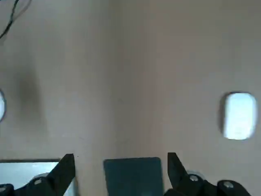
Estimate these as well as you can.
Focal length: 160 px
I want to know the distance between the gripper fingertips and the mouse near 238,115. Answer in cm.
33.1 cm
